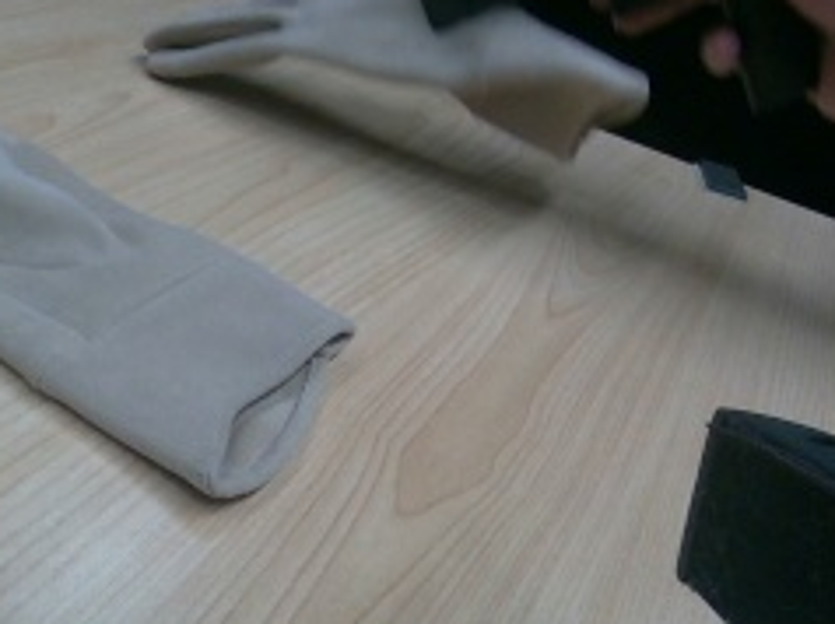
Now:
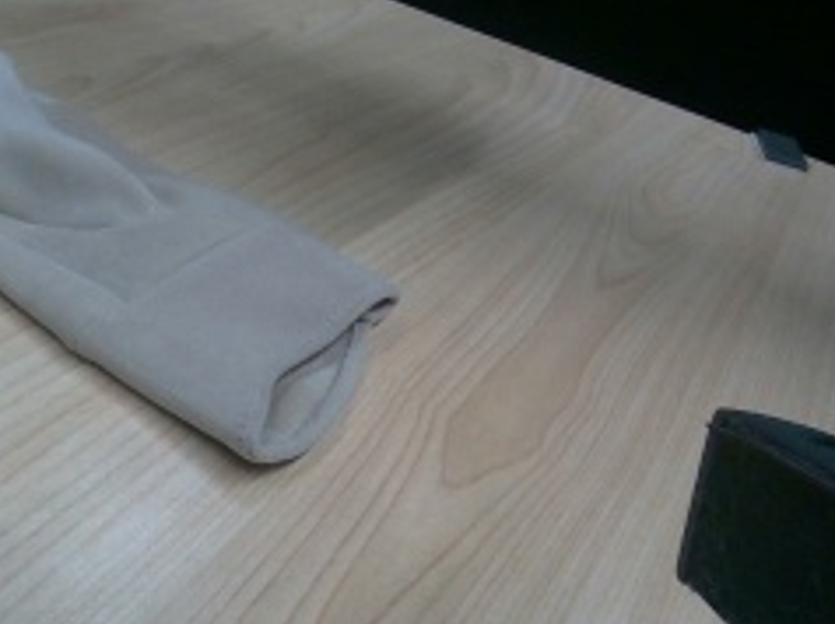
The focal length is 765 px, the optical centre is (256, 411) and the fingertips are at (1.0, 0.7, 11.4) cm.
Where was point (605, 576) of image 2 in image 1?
[551, 599]
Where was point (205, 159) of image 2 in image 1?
[166, 196]
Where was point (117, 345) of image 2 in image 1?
[80, 383]
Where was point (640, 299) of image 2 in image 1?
[587, 328]
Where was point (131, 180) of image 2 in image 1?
[93, 219]
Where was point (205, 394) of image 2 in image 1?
[165, 430]
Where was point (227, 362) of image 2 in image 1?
[187, 398]
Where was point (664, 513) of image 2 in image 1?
[608, 536]
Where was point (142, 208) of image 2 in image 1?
[104, 247]
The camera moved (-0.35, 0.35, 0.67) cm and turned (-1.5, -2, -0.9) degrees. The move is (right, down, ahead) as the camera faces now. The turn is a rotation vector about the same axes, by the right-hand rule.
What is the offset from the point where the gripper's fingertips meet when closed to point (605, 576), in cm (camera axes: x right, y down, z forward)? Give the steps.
Match in image 1: (551, 599)
Lens distortion: small
Corrected for the turn = (551, 599) rotated by (1.5, 2, 0.9) degrees = (577, 585)
Shift in x = 577 − 605 = -28 px
Pixels from centre = 577 − 256 = 321 px
Depth = (focal length × move right − pixels from centre × move ahead) ÷ shift = (765 × (-0.35) − 321 × 0.67) ÷ (-28) = (-267.75 − 215.07) ÷ (-28) = -482.82 ÷ (-28) = 17.2 cm
Right of the camera = (x − centre x) × depth ÷ focal length = (605 − 256) × 17.2 ÷ 765 = 7.8 cm
Down from the camera = (y − centre y) × depth ÷ focal length = (576 − 411) × 17.2 ÷ 765 = 3.7 cm
Offset = (right, down, depth) − fingertips = (7.8, 3.7, 17.2) − (1.0, 0.7, 11.4) = (6.8, 3.0, 5.8) cm
Would closing now pinch that exact spot? no
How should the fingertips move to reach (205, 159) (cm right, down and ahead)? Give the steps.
Match in image 1: (166, 196)
Lens distortion: small
Corrected for the turn = (166, 196) rotated by (1.5, 2, 0.9) degrees = (196, 174)
Shift in y = 174 − 159 = 15 px
Pixels from centre = 174 − 411 = -237 px
Depth = (focal length × move down − pixels from centre × move ahead) ÷ shift = (765 × 0.35 − (-237) × 0.67) ÷ 15 = (267.75 − (-158.79)) ÷ 15 = 426.54 ÷ 15 = 28.4 cm
Right of the camera = (x − centre x) × depth ÷ focal length = (205 − 256) × 28.4 ÷ 765 = -1.9 cm
Down from the camera = (y − centre y) × depth ÷ focal length = (159 − 411) × 28.4 ÷ 765 = -9.4 cm
Offset = (right, down, depth) − fingertips = (-1.9, -9.4, 28.4) − (1.0, 0.7, 11.4) = (-2.9, -10.1, 17.0) cm
Would closing now pinch that exact spot? no
